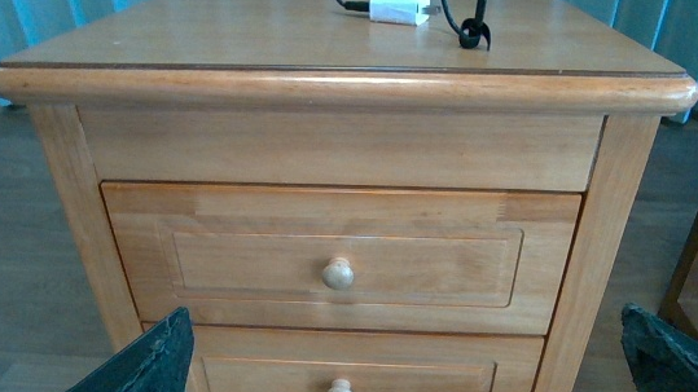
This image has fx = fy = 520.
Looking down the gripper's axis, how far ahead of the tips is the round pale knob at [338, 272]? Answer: It's 0.251 m.
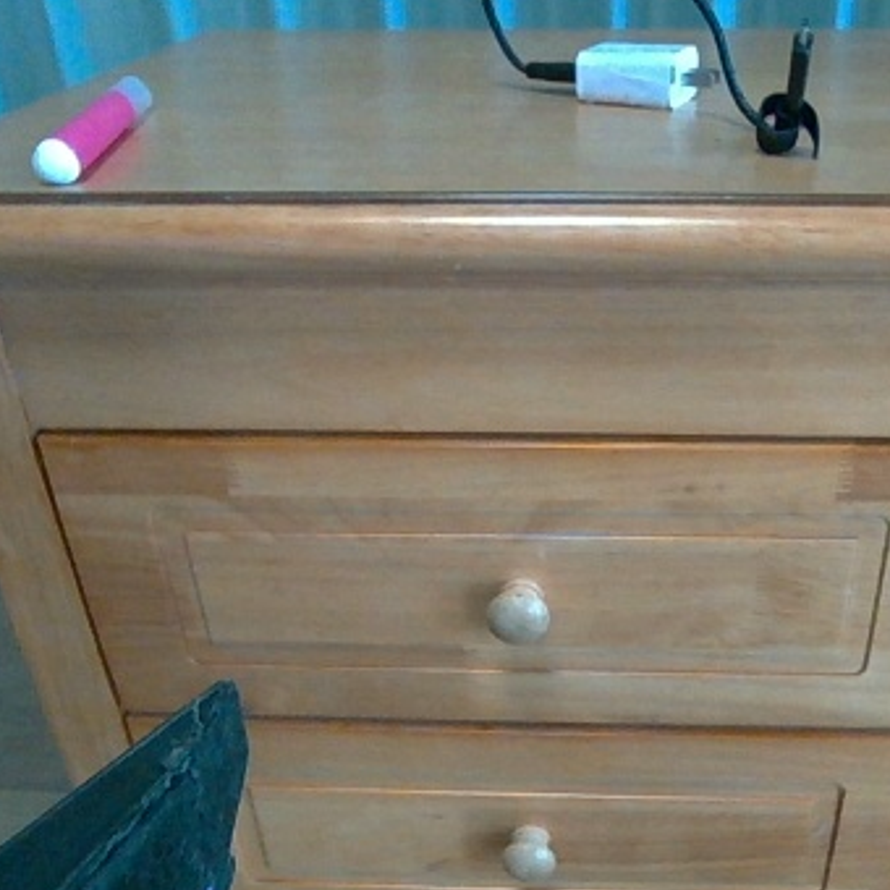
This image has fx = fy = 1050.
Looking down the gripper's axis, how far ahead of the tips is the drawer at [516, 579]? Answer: It's 0.269 m.
